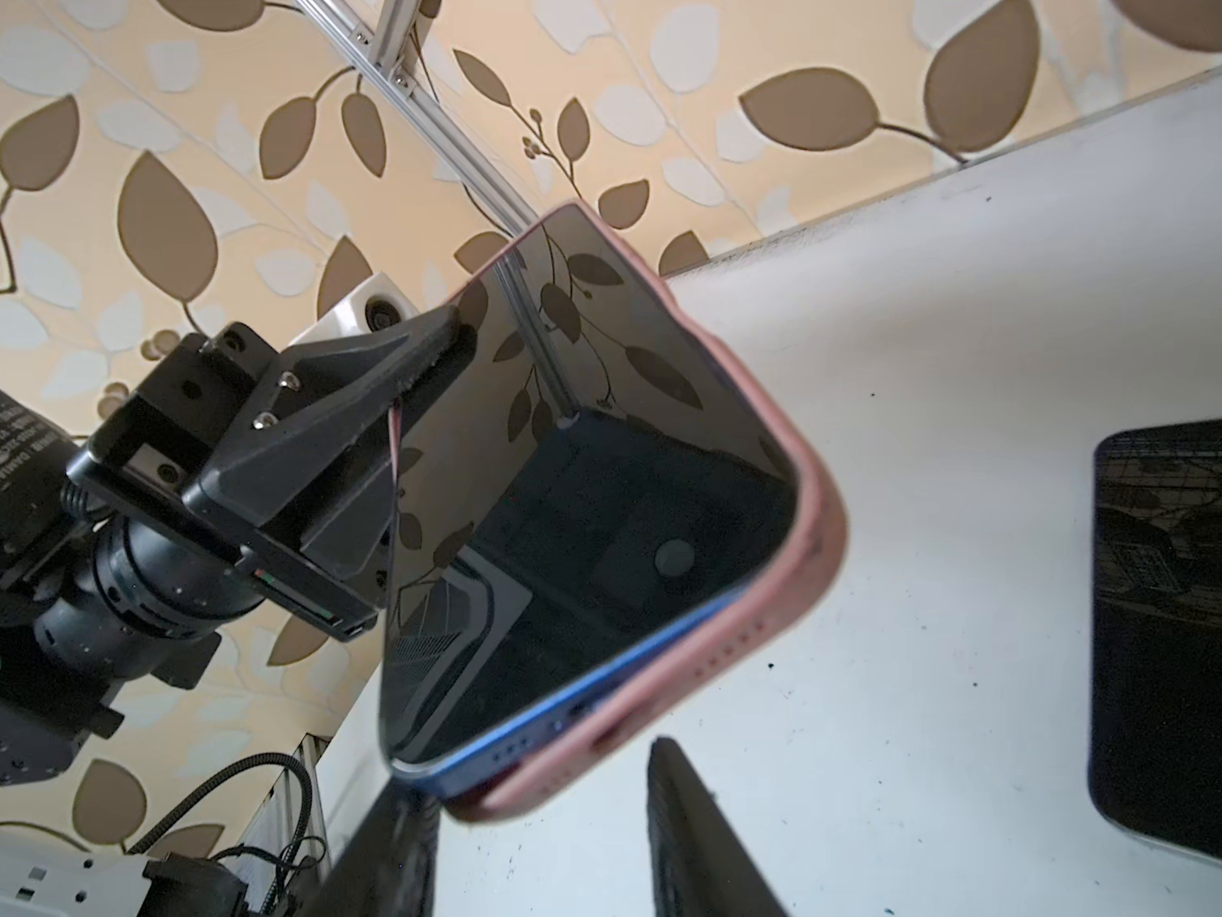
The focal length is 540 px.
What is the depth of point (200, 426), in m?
0.169
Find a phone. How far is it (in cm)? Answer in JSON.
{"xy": [673, 482], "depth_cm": 7.3}
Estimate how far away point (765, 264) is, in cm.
54.4
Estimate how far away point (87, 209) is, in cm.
60.1
